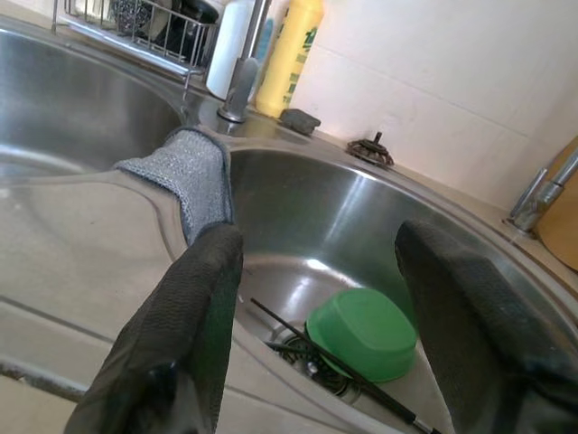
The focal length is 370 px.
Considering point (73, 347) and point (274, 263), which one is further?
point (274, 263)

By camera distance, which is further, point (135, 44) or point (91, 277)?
point (135, 44)

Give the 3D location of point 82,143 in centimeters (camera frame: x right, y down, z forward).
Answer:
(-29.3, -9.9, 51.9)

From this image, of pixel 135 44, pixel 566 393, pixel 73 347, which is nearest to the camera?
pixel 566 393

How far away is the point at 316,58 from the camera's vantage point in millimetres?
543

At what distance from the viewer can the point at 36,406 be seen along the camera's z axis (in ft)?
0.369

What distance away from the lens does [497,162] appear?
1.915ft

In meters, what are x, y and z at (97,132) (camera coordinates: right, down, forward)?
(-0.268, -0.112, 0.512)

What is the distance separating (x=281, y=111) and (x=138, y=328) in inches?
20.31

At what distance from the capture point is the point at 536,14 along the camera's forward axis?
495 millimetres

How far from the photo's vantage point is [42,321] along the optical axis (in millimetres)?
138

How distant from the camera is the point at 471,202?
22.74 inches

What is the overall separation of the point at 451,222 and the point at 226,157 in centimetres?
31.4

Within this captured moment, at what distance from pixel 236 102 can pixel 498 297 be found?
1.323 feet

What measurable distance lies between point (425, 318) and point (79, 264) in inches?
6.18

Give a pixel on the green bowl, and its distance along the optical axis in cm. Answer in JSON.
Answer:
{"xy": [362, 333], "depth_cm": 43.1}

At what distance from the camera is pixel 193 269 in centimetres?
7.2

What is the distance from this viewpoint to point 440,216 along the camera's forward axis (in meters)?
0.497
